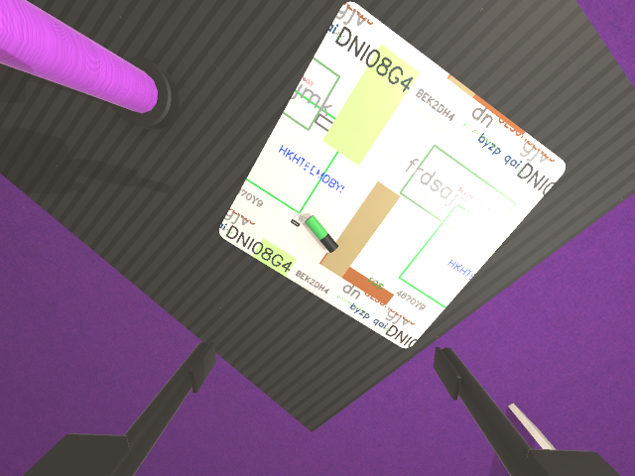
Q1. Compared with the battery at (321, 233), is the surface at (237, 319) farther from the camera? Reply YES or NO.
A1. YES.

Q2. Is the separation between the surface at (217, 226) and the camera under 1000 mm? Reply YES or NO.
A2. YES.

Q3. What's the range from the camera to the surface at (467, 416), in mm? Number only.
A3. 1284

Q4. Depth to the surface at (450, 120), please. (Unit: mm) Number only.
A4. 341

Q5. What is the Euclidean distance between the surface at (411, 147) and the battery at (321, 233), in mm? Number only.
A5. 186

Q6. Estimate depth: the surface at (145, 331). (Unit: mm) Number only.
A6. 1242

